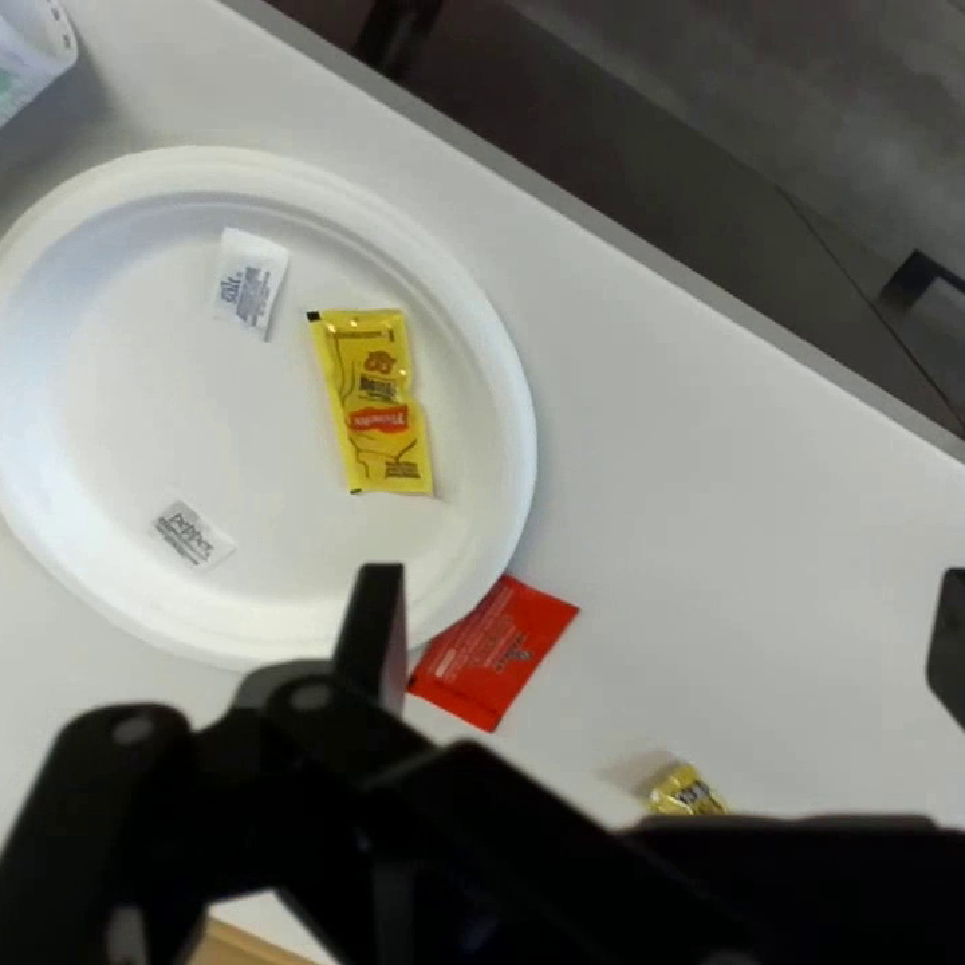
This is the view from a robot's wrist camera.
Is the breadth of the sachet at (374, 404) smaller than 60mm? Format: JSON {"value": true}
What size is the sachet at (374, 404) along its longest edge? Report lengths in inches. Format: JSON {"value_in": 3.0}
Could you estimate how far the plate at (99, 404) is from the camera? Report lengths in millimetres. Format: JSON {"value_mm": 399}
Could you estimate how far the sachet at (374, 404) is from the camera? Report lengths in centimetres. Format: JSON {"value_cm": 38.5}
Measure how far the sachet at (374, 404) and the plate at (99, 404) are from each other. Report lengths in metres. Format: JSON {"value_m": 0.114}
